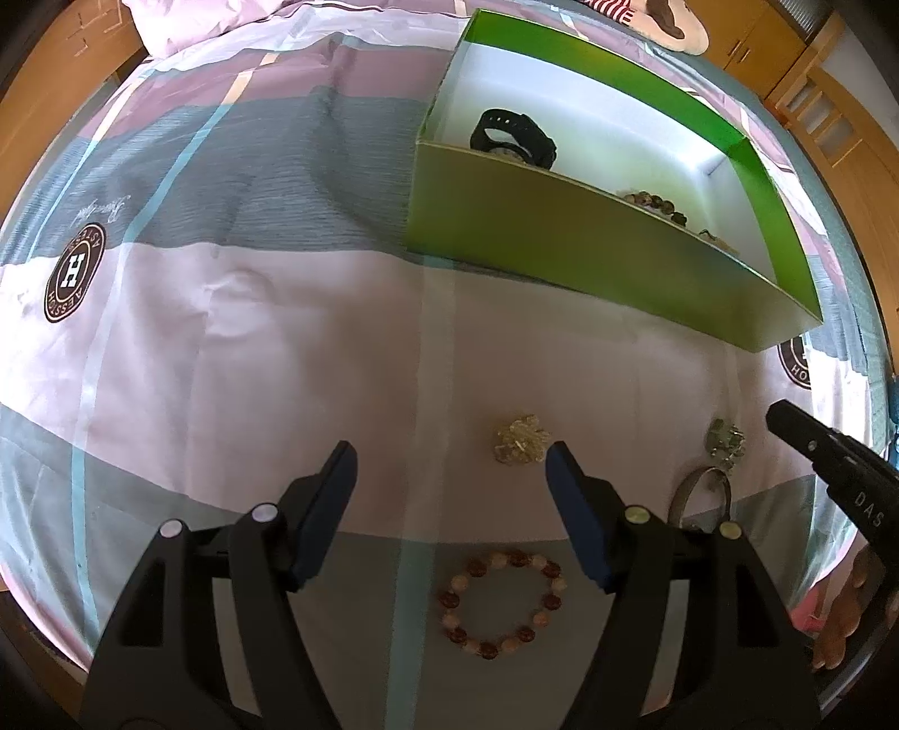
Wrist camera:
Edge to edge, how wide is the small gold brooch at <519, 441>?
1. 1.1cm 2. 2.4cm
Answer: 2
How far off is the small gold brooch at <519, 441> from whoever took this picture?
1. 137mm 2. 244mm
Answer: 1
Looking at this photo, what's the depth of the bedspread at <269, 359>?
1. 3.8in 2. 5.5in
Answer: 2
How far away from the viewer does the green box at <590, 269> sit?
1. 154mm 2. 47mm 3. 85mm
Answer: 1
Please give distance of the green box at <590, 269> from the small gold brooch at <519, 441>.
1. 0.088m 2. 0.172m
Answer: 1
